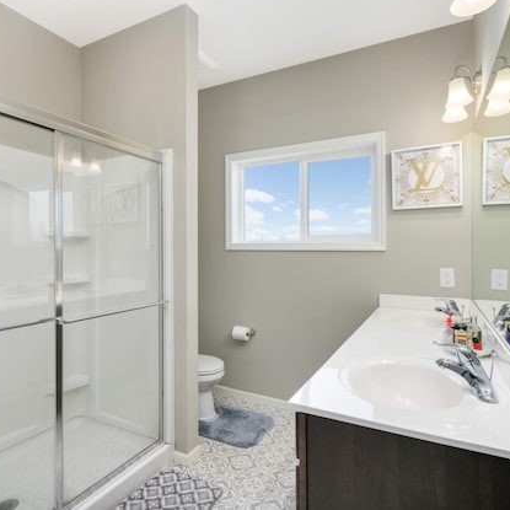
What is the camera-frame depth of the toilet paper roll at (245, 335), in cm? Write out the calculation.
Edge pixels: (231, 330), (255, 334)
True span parallel to the image plane ~ 18.2 cm
Span in the image = sqrt((255 - 231)**2 + (334 - 330)**2) = 24 px
Focal length ~ 370 px
Depth = focal length * true span / span in the image = 370 * 18.2 / 24 = 280.6 cm
